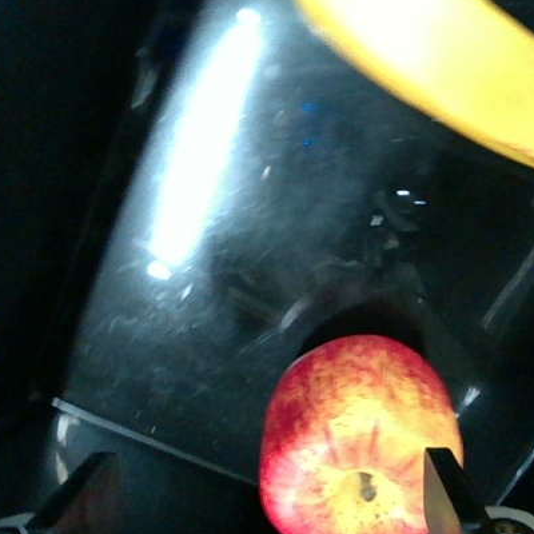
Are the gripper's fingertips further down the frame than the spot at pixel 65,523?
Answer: no
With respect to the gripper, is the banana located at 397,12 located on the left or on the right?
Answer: right
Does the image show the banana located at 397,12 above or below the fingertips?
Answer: above
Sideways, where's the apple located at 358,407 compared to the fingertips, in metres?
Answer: right: 0.026 metres
